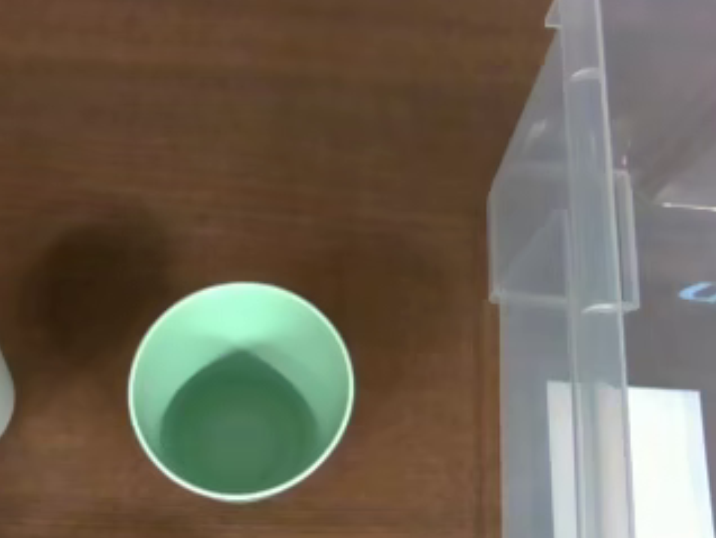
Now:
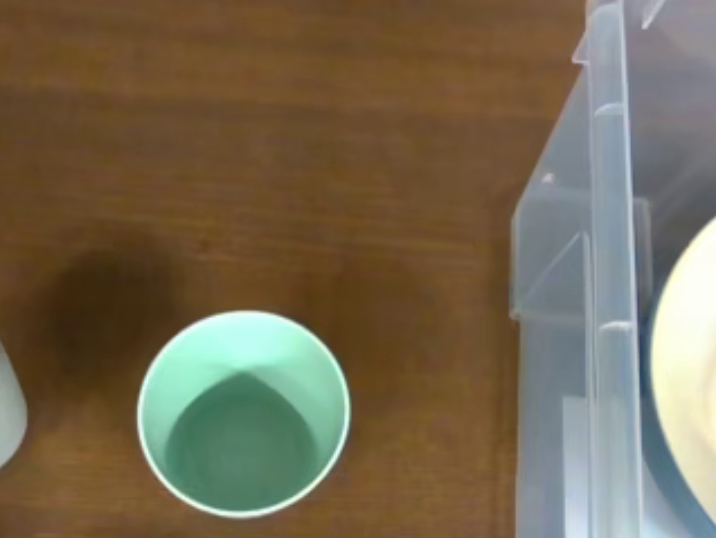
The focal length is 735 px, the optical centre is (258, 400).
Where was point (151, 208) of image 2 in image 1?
[144, 180]
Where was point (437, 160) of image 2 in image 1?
[443, 131]
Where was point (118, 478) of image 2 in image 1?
[109, 461]
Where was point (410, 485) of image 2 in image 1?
[415, 468]
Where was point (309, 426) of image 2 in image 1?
[310, 406]
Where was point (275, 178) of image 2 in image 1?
[274, 150]
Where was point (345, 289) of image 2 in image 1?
[347, 264]
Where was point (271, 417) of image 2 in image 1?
[269, 397]
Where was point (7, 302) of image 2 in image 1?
out of view
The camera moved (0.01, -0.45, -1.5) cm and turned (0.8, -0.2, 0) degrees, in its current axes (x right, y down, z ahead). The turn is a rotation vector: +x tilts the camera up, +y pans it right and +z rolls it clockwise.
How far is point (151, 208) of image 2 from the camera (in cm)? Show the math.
Match in image 1: (144, 180)
Lens distortion: small
Corrected for the turn = (144, 180) rotated by (-0.8, 0.2, 0) degrees = (147, 191)
Shift in y = 191 − 208 = -17 px
Pixels from centre = 191 − 400 = -209 px
Depth = (focal length × move down − pixels from centre × move ahead) ÷ shift = (735 × (-0.45) − (-209) × (-1.5)) ÷ (-17) = (-330.75 − 313.5) ÷ (-17) = -644.25 ÷ (-17) = 37.9 cm
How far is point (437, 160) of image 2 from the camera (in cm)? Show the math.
Match in image 1: (443, 131)
Lens distortion: small
Corrected for the turn = (443, 131) rotated by (-0.8, 0.2, 0) degrees = (445, 142)
Shift in y = 142 − 160 = -18 px
Pixels from centre = 142 − 400 = -258 px
Depth = (focal length × move down − pixels from centre × move ahead) ÷ shift = (735 × (-0.45) − (-258) × (-1.5)) ÷ (-18) = (-330.75 − 387) ÷ (-18) = -717.75 ÷ (-18) = 39.9 cm
